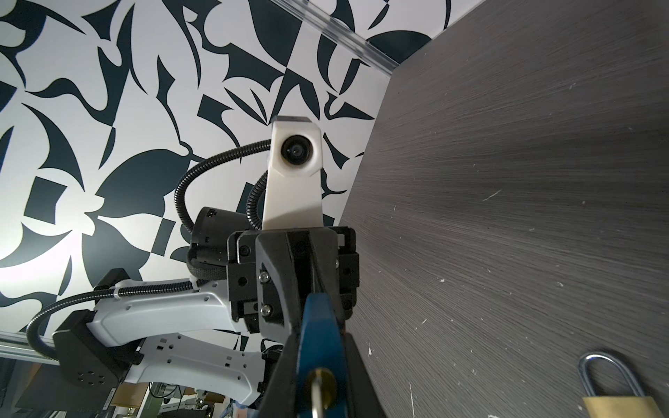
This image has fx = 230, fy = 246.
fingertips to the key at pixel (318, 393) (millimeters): 34
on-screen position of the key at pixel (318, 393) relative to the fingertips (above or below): below
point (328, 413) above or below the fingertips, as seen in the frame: below
